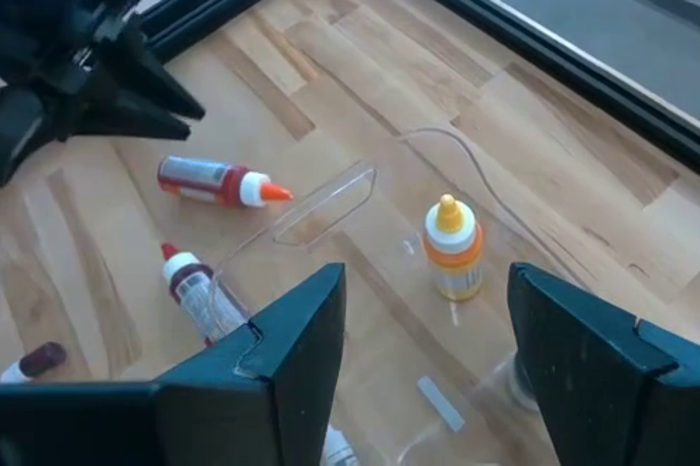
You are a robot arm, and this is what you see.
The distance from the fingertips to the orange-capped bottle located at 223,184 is thirty-one centimetres.
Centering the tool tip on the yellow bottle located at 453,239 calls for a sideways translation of two centimetres to the right.
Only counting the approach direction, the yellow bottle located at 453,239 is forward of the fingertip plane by thirteen centimetres.
